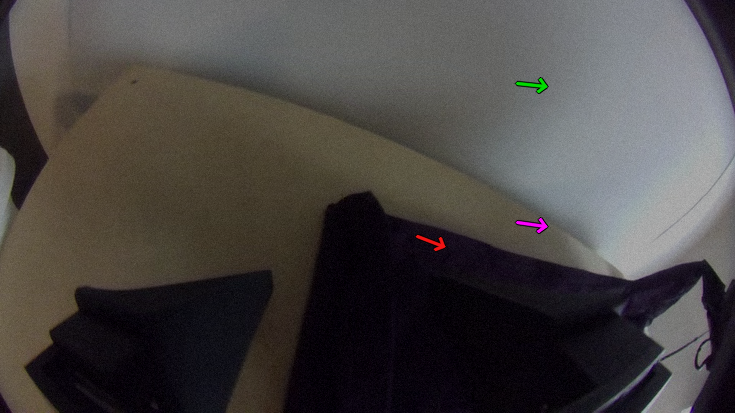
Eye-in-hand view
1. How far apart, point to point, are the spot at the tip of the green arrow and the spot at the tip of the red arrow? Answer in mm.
approx. 287mm
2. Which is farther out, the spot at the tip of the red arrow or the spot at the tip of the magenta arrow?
the spot at the tip of the magenta arrow
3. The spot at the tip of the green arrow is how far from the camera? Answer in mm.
approx. 254mm
